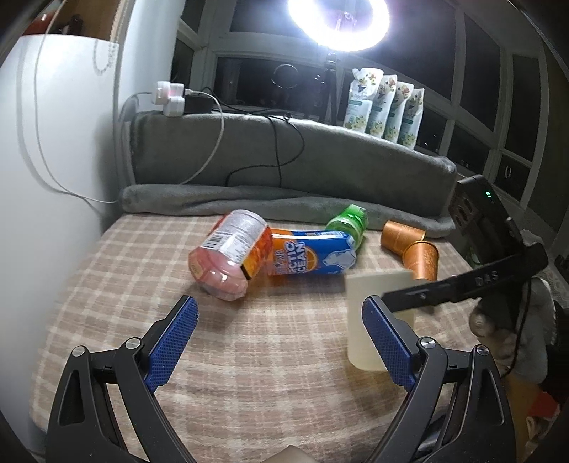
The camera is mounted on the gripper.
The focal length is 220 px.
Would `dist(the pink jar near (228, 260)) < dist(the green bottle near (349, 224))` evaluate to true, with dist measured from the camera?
Yes.

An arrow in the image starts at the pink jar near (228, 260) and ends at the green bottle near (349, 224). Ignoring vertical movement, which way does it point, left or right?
Right.

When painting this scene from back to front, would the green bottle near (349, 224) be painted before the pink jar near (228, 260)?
Yes.

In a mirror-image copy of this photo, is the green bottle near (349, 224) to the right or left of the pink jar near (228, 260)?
Left.

